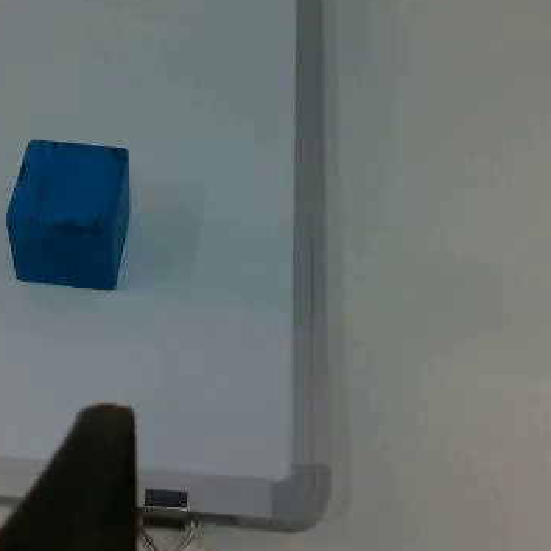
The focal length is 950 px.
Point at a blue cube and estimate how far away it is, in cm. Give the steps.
Location: (70, 207)
Edges: (60, 284), (75, 143)
Span in pixels = √((75 - 60)² + (284 - 143)²) = 142 px
Actual span ≈ 6.8 cm
Depth = focal length × actual span / span in pixels = 950 × 6.8 / 142 = 45.5 cm
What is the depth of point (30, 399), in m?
0.421
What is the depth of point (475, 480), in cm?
40.2
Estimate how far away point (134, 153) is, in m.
0.519
